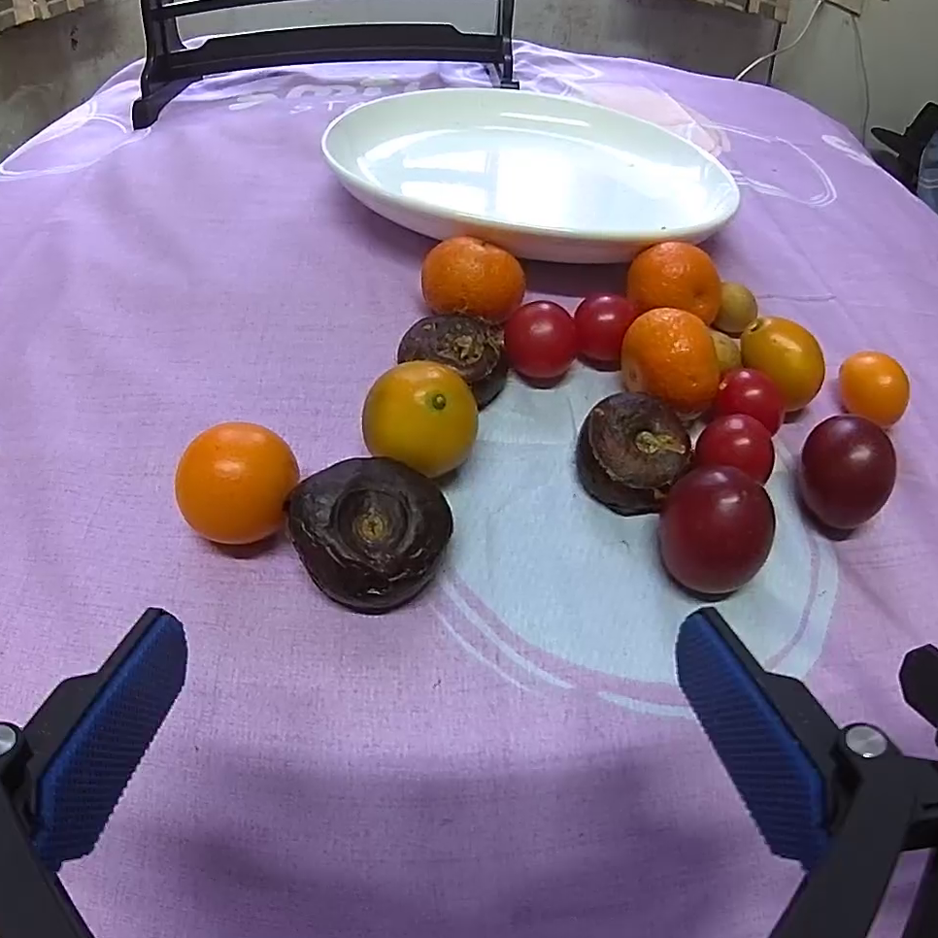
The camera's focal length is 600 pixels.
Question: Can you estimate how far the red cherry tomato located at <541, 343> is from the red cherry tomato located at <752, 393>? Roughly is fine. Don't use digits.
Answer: Eight centimetres

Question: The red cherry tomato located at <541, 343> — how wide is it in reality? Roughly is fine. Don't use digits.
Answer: Three centimetres

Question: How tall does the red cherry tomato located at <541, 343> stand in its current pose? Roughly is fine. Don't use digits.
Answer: Two centimetres

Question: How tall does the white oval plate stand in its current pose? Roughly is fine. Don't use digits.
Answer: Four centimetres

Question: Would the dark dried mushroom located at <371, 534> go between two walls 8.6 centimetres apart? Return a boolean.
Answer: True

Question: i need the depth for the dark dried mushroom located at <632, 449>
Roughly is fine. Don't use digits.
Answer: Nineteen centimetres

